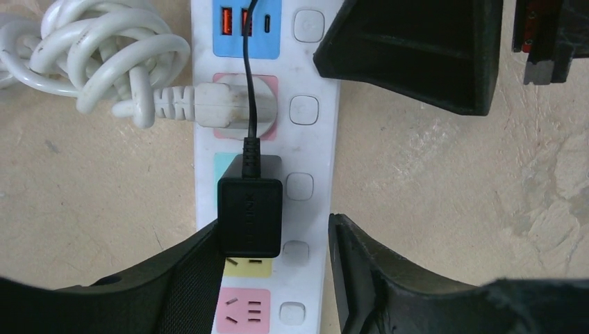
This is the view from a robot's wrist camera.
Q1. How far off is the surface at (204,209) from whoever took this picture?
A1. around 0.171 m

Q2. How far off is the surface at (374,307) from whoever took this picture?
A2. around 0.084 m

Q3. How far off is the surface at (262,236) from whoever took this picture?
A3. around 0.122 m

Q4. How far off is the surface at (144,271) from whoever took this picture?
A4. around 0.080 m

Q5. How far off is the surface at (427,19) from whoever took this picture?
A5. around 0.097 m

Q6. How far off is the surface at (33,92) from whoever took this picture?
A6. around 0.184 m

